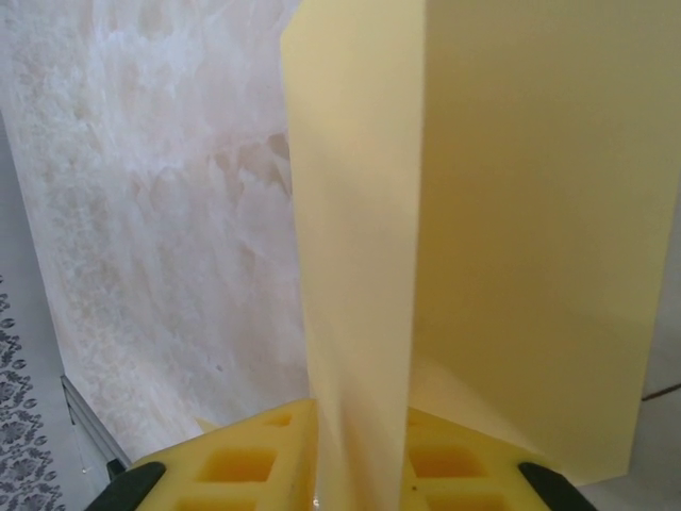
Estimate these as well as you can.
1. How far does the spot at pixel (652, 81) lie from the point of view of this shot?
0.067 meters
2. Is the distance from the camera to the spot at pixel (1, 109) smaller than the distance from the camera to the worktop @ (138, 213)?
no
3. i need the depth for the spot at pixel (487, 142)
0.086 meters
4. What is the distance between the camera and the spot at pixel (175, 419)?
0.263 meters
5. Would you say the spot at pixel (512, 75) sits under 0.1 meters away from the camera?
yes
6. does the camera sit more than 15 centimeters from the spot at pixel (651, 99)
no
